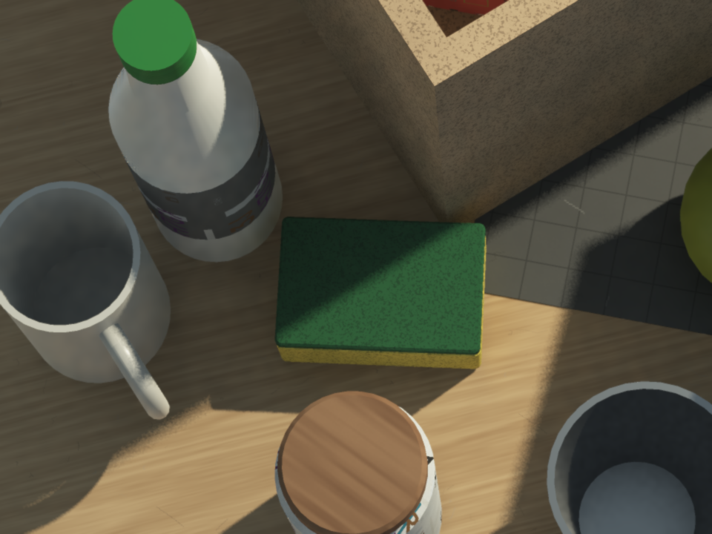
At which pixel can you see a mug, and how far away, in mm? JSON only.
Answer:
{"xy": [79, 279], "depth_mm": 1234}

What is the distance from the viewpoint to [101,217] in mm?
1182

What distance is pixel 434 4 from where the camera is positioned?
1.25m

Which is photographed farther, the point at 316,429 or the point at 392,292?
the point at 392,292

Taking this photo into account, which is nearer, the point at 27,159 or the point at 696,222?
the point at 696,222

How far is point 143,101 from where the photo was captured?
1.06 meters

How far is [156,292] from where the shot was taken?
1186mm

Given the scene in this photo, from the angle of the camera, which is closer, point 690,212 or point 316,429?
point 316,429

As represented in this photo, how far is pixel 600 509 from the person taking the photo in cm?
119.5

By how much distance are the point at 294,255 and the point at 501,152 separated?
107 millimetres

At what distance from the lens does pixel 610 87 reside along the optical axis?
116.2 cm

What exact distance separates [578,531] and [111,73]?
1.000 feet

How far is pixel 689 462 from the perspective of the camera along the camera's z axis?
3.831ft

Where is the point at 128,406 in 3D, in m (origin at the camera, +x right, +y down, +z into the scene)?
(-0.102, 0.063, 1.223)

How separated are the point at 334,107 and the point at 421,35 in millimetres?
229

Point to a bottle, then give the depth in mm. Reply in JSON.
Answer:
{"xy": [192, 135], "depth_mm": 1081}

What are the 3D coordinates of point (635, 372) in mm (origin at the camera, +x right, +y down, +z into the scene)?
(125, 47, 1213)

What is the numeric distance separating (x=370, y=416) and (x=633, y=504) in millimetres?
170

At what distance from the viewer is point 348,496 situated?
3.519ft
